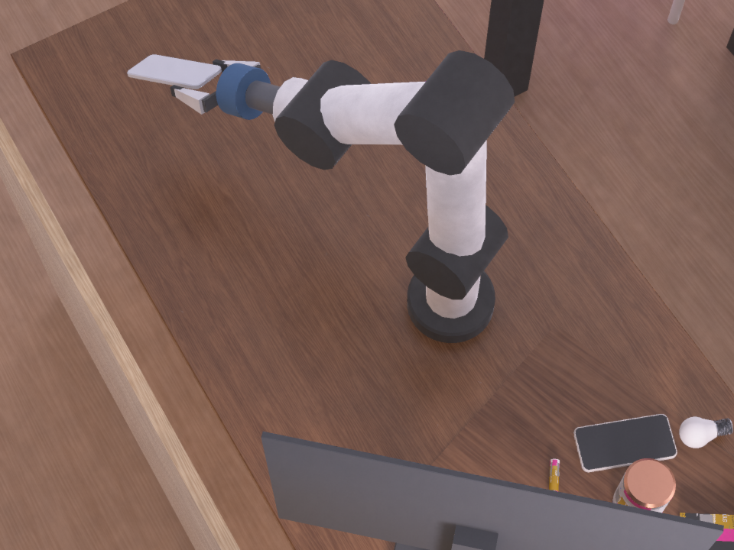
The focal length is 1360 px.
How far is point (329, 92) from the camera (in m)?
1.905
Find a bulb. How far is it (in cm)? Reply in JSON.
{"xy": [703, 431], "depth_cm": 204.9}
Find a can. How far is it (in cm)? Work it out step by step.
Location: (646, 486)
Edge pixels: (622, 478), (675, 489)
Apparent size = sqrt((675 - 622)^2 + (489 - 478)^2) = 54 px
True size: about 7.5 cm
Distance = focal length * true size / apparent size = 1360 * 7.5 / 54 = 188.9 cm
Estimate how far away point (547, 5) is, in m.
3.580
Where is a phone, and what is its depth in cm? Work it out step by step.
Location: (624, 442)
Edge pixels: (577, 450), (672, 435)
Apparent size = sqrt((672 - 577)^2 + (450 - 435)^2) = 96 px
True size: about 14.8 cm
Distance = focal length * true size / apparent size = 1360 * 14.8 / 96 = 209.7 cm
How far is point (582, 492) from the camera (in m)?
2.055
